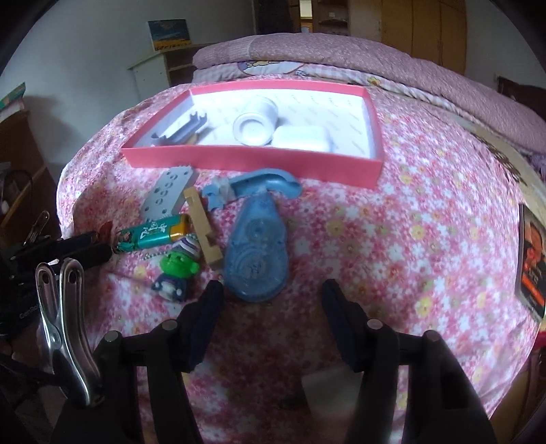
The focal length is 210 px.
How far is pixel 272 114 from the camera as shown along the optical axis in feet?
0.596

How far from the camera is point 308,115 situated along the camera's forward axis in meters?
0.233

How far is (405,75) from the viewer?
479mm

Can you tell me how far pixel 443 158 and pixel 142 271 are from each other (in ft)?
1.090

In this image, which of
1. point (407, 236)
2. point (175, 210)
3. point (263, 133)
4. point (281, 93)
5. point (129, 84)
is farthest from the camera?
point (129, 84)

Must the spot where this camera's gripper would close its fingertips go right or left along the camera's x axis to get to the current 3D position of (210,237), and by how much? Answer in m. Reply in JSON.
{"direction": "left", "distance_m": 0.044}

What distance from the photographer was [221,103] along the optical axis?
281 mm

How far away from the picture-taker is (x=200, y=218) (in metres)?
0.146

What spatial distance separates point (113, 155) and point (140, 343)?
0.270m

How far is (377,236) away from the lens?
0.139 metres

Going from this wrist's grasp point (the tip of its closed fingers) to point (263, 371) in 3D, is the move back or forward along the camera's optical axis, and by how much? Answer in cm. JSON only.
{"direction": "back", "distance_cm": 3.2}

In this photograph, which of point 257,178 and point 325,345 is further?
point 257,178

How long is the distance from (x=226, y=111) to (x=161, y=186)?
0.157 metres

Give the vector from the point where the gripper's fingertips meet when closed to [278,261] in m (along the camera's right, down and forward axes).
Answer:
(0.002, -0.017, -0.005)

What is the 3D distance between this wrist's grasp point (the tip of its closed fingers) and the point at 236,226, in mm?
49

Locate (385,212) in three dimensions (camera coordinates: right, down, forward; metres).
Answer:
(0.088, -0.013, 0.148)

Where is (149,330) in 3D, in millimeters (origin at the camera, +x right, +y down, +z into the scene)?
(-84, 68, 112)

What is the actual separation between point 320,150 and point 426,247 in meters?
0.116

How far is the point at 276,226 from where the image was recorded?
0.138m

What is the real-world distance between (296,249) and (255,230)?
30mm

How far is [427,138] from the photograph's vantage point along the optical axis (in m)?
0.206

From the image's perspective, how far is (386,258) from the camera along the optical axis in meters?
0.129

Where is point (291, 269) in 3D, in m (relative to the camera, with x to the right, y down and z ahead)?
(0.012, 0.026, 0.132)

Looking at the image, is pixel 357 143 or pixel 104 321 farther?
pixel 357 143

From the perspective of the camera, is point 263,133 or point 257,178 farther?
point 263,133

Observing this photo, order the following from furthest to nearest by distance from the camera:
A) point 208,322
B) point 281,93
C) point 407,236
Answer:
point 281,93
point 407,236
point 208,322

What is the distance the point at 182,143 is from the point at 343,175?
0.170 metres
